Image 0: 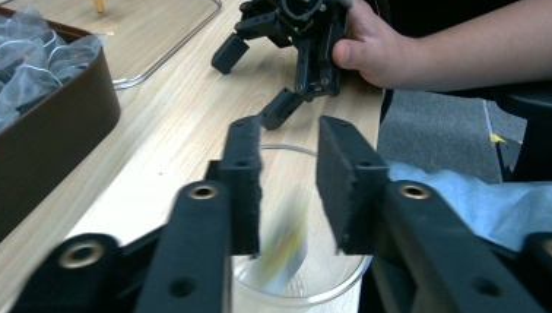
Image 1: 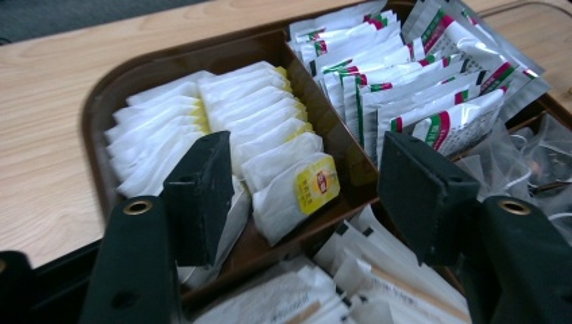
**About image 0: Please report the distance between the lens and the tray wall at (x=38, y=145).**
19.8 centimeters

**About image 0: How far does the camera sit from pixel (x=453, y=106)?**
140.1 centimeters

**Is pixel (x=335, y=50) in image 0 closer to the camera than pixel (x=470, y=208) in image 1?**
No

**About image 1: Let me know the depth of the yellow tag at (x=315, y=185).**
17.4 centimeters

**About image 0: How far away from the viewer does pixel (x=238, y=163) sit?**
8.5 centimeters

